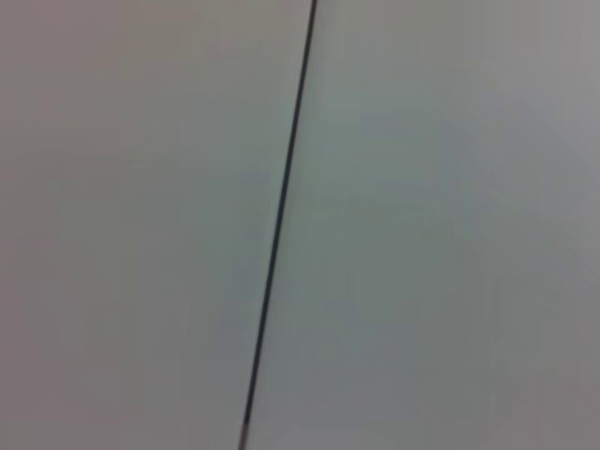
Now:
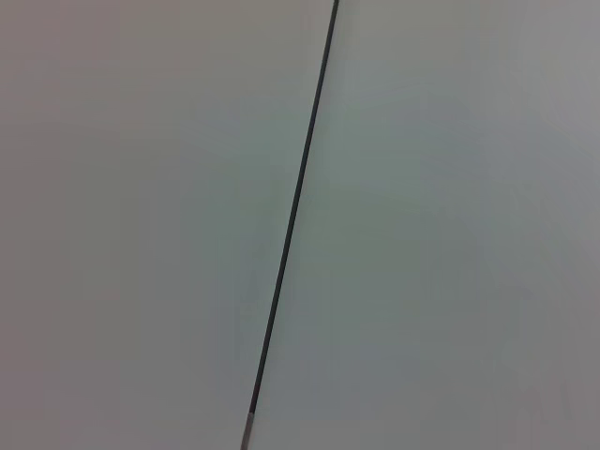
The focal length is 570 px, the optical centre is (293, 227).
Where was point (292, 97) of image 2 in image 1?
[274, 98]
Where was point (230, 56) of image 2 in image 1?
[207, 58]
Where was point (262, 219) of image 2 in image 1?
[247, 225]
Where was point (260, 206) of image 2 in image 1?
[244, 211]
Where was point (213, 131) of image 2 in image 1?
[193, 136]
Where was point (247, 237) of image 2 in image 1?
[233, 244]
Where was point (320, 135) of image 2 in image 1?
[304, 136]
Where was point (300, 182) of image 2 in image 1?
[285, 184]
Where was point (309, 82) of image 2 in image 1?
[291, 81]
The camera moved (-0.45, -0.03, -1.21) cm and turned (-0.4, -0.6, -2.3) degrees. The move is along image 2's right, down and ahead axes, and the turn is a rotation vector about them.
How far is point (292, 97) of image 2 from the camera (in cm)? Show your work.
Same point in image 1: (274, 98)
Lens distortion: small
Corrected for the turn = (274, 98) rotated by (0.4, 0.6, 2.3) degrees = (285, 93)
Disparity in x = 285 - 292 = -7 px, too small to triangulate
Estimated depth ≈ 40.1 cm
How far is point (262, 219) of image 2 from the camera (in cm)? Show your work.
Same point in image 1: (247, 225)
Lens distortion: small
Corrected for the turn = (247, 225) rotated by (0.4, 0.6, 2.3) degrees = (253, 219)
Disparity in x = 253 - 262 = -9 px, too small to triangulate
Estimated depth ≈ 38.8 cm
